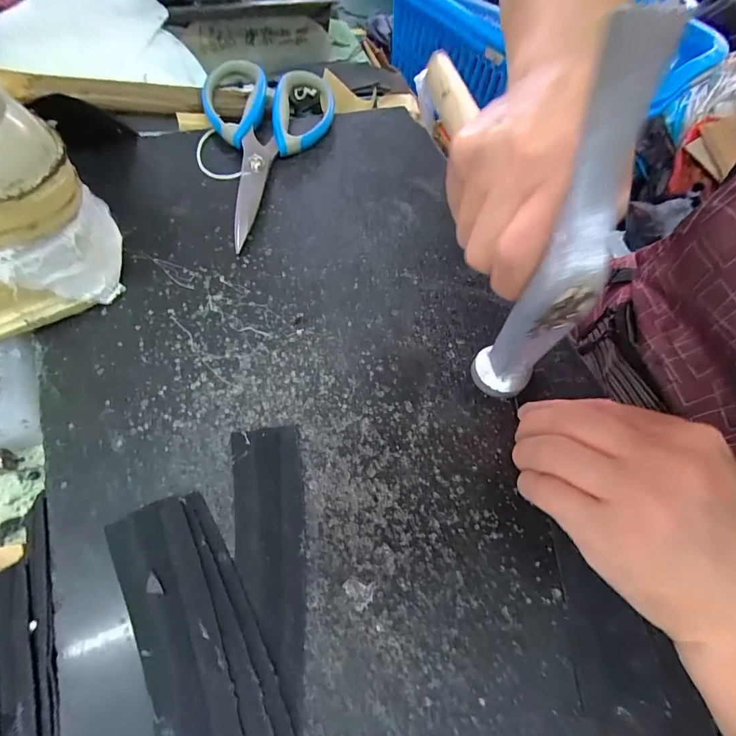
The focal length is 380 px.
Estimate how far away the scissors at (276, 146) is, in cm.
27.7
